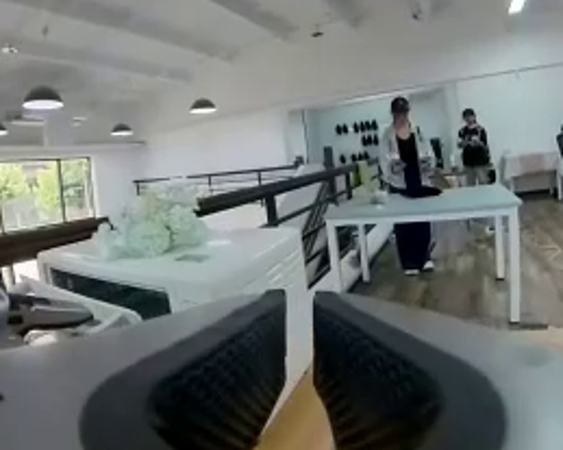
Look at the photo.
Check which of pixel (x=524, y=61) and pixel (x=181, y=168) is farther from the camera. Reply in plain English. Pixel (x=181, y=168), it's more distant.
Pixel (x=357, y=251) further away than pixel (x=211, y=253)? yes
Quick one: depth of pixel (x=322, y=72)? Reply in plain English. Roughly 5.53 metres from the viewpoint.
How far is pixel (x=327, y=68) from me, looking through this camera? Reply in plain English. Pixel (x=327, y=68) sits about 5.49 metres away.
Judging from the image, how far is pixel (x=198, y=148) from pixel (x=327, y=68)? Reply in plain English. Best guess: 3.13 metres.
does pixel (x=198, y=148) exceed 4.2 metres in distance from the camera yes
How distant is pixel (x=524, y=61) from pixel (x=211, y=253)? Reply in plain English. ~6.00 metres
